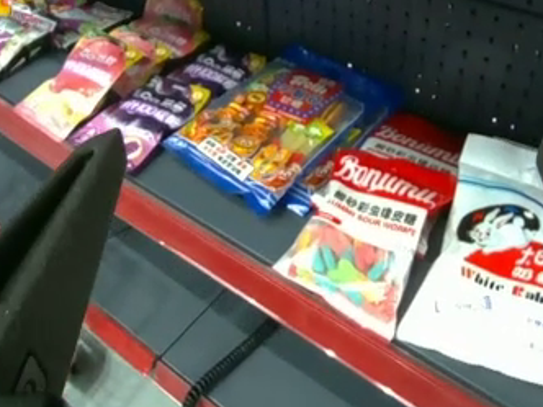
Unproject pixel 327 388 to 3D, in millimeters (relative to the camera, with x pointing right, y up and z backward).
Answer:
(92, -291, -872)

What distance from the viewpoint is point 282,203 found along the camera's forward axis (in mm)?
576

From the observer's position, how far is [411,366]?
1.536 feet

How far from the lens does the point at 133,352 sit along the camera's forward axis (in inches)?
37.78

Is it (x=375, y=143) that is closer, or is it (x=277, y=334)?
(x=375, y=143)

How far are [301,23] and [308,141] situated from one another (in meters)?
0.20

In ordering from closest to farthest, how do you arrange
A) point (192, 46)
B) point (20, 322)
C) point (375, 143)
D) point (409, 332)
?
point (20, 322) → point (409, 332) → point (375, 143) → point (192, 46)

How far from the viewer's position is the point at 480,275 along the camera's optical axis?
0.47 metres

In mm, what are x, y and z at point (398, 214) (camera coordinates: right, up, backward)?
(122, -11, -511)

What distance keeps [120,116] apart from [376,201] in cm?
34.2

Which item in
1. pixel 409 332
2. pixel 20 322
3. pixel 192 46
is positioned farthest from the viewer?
pixel 192 46

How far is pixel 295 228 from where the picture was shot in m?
0.56

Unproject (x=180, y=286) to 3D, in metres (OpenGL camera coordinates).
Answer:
(-0.161, -0.150, -0.998)

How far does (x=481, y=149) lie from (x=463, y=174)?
1.26 inches

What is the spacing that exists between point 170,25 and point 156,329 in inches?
20.15

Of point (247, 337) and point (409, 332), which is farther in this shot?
point (247, 337)

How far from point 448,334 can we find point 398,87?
32.9 cm

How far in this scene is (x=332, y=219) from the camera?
53.0cm

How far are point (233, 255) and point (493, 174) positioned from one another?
0.27 m

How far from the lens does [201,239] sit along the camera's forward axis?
0.57 metres

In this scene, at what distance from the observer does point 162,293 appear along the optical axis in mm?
997

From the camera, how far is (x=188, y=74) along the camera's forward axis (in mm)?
735

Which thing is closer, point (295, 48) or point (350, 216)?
point (350, 216)
